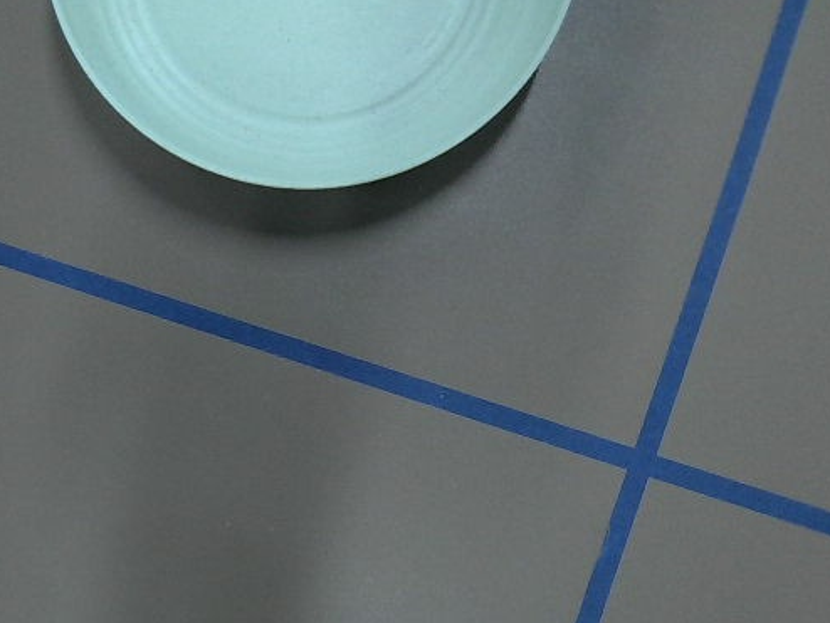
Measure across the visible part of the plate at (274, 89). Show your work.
True span ≈ 17.5 cm
Edges: (101, 91), (518, 91)
Span in pixels = 518 - 101 = 417 px
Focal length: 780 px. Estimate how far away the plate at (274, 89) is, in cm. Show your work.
Depth = focal length × true span / span in pixels = 780 × 17.5 / 417 = 32.7 cm
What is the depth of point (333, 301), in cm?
35.4
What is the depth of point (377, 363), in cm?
35.3
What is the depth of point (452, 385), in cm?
35.2
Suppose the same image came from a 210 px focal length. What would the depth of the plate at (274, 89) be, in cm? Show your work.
Depth = focal length × true span / span in pixels = 210 × 17.5 / 417 = 8.8 cm
